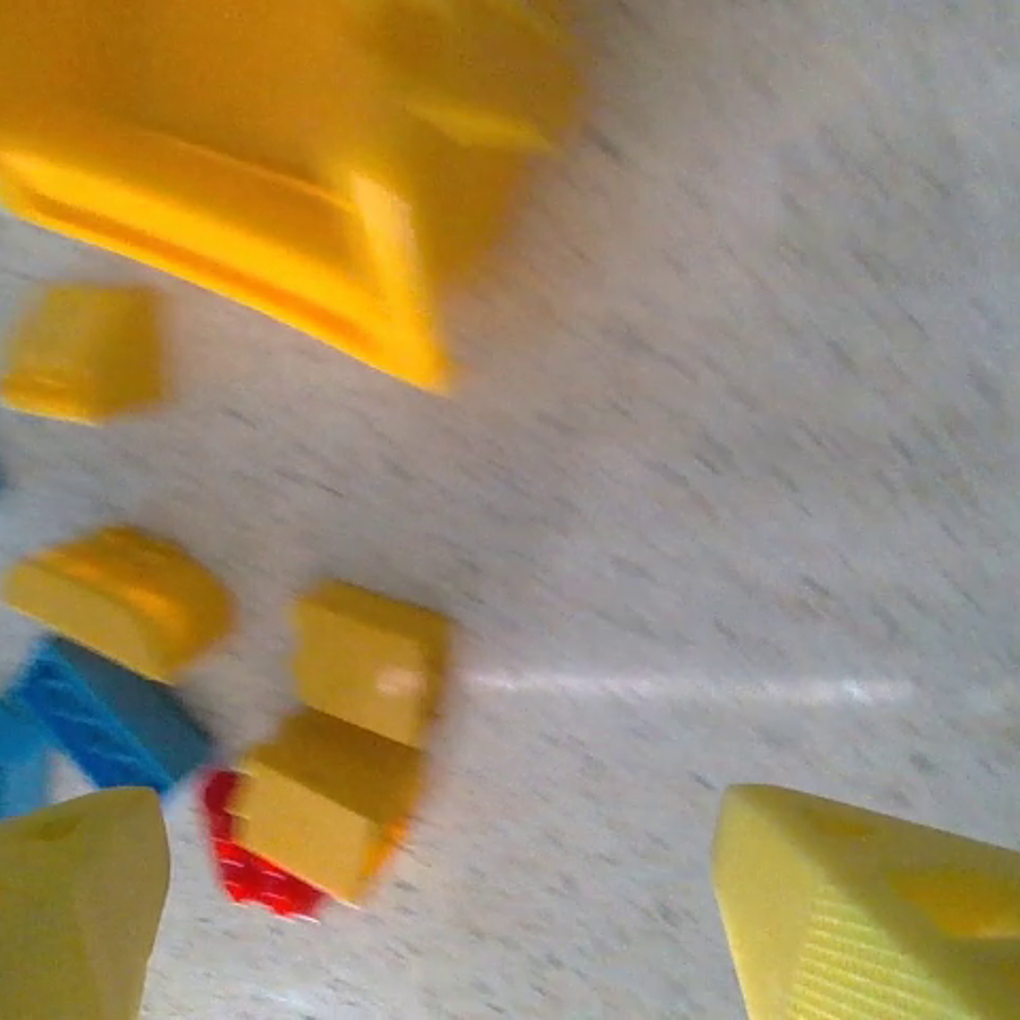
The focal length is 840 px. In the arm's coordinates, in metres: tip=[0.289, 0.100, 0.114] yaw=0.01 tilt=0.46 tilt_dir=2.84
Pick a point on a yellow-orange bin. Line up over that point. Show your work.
Yellow-orange bin: at (232, 128)
Going straight down, the gripper lands at: (639, 533)
Error right in the image ≈ -0.095 m
Error up in the image ≈ 0.088 m
Image right, in the arm's axes = (cos(yaw), sin(yaw)) = (cos(0.01), sin(0.01)) = (1.000, 0.010)
Image up, in the arm's axes = (-sin(yaw), cos(yaw)) = (-0.010, 1.000)
Move = error right * image right + error up * image up = -0.095 * (1.000, 0.010) + 0.088 * (-0.010, 1.000) = (-0.096, 0.087) m
Goal = tip + move = (0.289, 0.100) + (-0.096, 0.087) = (0.193, 0.187) m
Distance to move = sqrt((-0.096)^2 + 0.087^2) = 0.130 m
Lined up to begin with (within 0.02 m)? 0.130 >= 0.02, so no
